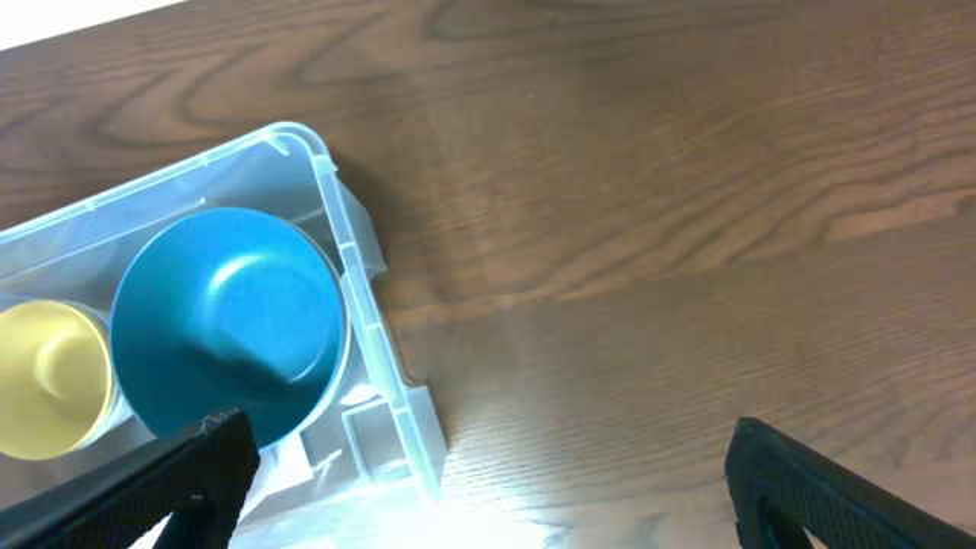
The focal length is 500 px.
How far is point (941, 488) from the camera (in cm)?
37.0
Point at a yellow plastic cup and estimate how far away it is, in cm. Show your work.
Location: (63, 403)
Edges: (65, 304), (65, 453)
Span in the image = 453 - 304 = 149 px
Actual span ~ 11.2 cm
Distance = focal length * actual span / span in the image = 500 * 11.2 / 149 = 37.6 cm
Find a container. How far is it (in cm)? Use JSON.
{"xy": [374, 439], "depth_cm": 41.1}
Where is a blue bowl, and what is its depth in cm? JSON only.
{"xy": [229, 325], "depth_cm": 39.6}
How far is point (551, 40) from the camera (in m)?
0.428
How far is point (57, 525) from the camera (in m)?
0.059
